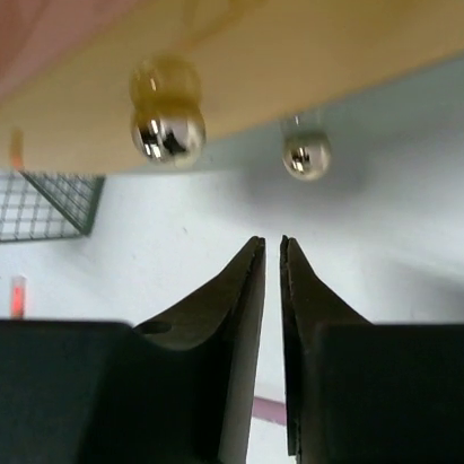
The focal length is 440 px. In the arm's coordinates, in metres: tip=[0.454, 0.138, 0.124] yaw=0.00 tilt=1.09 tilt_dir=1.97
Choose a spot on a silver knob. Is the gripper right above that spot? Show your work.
Silver knob: pixel (307, 150)
Going straight down, the gripper lands at: (400, 243)
Error right in the image ≈ -0.016 m
Error up in the image ≈ 0.041 m
Image right, in the arm's axes = (cos(yaw), sin(yaw)) = (cos(0.00), sin(0.00)) = (1.000, 0.000)
Image up, in the arm's axes = (-sin(yaw), cos(yaw)) = (0.000, 1.000)
Move = error right × image right + error up × image up = -0.016 × (1.000, 0.000) + 0.041 × (0.000, 1.000) = (-0.016, 0.041) m
New position = tip + move = (0.454, 0.138) + (-0.016, 0.041) = (0.438, 0.179) m
Distance to move = √((-0.016)² + 0.041²) = 0.044 m
Lined up (within 0.02 m)? 0.044 ≥ 0.02, so no
